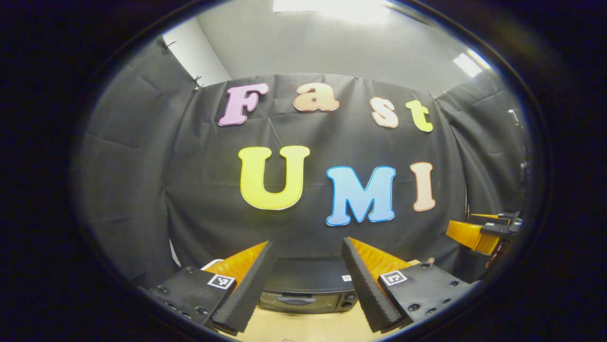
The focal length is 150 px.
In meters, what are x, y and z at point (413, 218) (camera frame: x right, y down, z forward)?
(0.658, 0.297, 0.694)

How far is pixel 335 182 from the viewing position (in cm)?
72.2

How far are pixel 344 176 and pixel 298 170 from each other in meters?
0.230

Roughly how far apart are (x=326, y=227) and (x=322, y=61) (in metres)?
2.346

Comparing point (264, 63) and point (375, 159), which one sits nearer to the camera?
point (375, 159)

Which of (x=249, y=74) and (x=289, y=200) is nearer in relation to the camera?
(x=289, y=200)

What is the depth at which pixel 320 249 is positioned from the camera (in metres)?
0.694

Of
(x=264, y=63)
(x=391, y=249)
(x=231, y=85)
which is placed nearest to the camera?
(x=391, y=249)

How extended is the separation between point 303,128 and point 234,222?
0.675 metres

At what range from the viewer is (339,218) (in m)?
0.707

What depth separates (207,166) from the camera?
0.728m

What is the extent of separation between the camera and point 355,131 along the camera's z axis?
0.776 m

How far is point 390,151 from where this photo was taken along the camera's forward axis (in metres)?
0.756

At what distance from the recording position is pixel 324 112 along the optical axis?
798 millimetres

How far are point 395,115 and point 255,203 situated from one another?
40.74 inches

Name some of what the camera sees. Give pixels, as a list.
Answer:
- table [308,328]
- electric oven [303,292]

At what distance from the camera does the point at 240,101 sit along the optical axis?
2.680ft

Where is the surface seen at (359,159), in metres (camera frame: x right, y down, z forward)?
(0.291, -0.089, 0.750)
